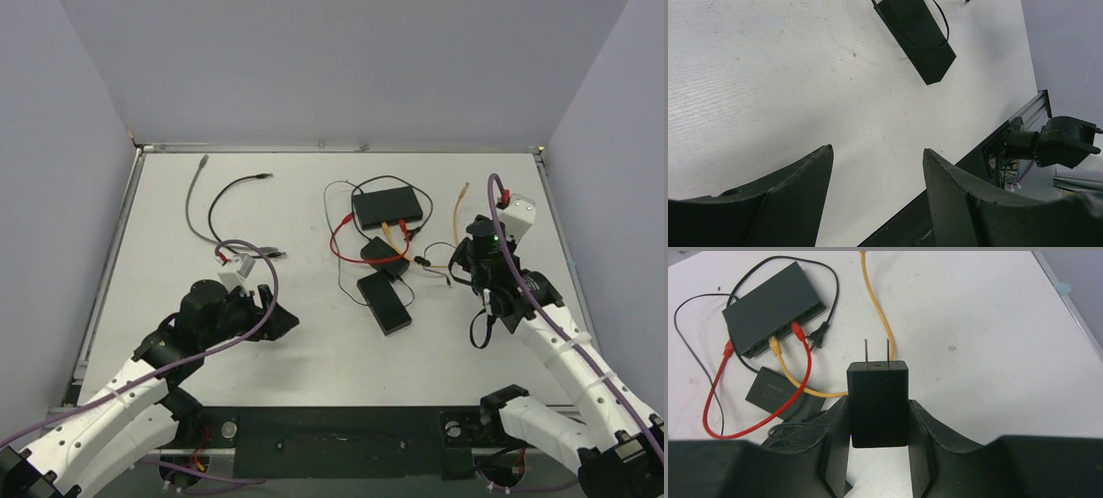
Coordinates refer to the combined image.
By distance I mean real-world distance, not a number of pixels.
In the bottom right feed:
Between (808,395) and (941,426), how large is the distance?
0.264m

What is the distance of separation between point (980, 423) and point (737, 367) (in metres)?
0.409

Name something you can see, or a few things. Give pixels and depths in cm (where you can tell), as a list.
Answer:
- table (996,359): 33.0 cm
- switch (766,310): 36.7 cm
- yellow cable (875,300)
- black plug (877,382): 12.5 cm

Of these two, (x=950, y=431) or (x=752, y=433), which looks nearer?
(x=950, y=431)

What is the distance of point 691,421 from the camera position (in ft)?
1.246

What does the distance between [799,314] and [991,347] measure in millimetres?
304

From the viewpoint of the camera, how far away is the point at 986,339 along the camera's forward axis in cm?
33.8

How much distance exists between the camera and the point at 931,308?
360 millimetres

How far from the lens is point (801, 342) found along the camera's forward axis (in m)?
0.352

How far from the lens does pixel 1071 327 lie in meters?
0.325

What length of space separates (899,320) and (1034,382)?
22.0 centimetres

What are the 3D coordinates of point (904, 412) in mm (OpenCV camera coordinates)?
(12, 22, 130)

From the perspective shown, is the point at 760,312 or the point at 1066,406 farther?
the point at 760,312

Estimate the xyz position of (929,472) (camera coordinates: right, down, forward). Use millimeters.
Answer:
(14, 31, 70)

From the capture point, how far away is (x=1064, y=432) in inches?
11.79

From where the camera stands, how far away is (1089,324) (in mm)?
325

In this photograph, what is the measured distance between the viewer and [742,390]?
37.8 cm

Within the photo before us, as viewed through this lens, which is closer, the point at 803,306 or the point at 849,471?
the point at 849,471
